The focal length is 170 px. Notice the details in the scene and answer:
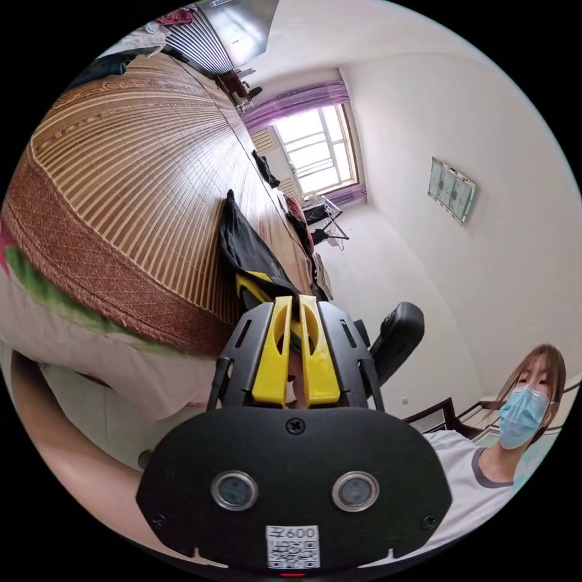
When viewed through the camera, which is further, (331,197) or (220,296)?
(331,197)

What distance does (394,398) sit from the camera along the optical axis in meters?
2.427

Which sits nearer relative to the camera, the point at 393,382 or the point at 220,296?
the point at 220,296

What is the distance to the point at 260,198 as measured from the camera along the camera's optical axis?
0.748m

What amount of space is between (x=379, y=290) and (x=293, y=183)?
3.122 m

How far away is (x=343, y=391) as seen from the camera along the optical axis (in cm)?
6.2

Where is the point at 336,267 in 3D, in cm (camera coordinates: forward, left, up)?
(377.9, -95.7, 63.1)

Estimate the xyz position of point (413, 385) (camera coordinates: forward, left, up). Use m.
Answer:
(2.381, -2.166, -1.620)

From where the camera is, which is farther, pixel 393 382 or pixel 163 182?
pixel 393 382

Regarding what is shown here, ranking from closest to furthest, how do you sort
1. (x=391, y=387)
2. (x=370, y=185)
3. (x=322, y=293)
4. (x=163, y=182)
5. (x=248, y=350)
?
(x=248, y=350) < (x=163, y=182) < (x=322, y=293) < (x=391, y=387) < (x=370, y=185)

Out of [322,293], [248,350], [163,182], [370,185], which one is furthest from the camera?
[370,185]

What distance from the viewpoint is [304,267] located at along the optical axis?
1.250m

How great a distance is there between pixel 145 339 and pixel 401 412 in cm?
363.7

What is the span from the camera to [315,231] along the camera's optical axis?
3.128m

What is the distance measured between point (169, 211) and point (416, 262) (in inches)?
164.17

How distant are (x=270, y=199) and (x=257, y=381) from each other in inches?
43.43

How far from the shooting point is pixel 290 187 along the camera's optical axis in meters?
3.663

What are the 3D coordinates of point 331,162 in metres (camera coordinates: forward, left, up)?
(3.361, -0.909, 3.230)

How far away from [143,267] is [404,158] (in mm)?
3808

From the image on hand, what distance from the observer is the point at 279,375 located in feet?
0.229

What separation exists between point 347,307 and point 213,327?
3258 mm

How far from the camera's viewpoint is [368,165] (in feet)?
10.493

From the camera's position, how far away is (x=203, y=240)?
26.1 cm
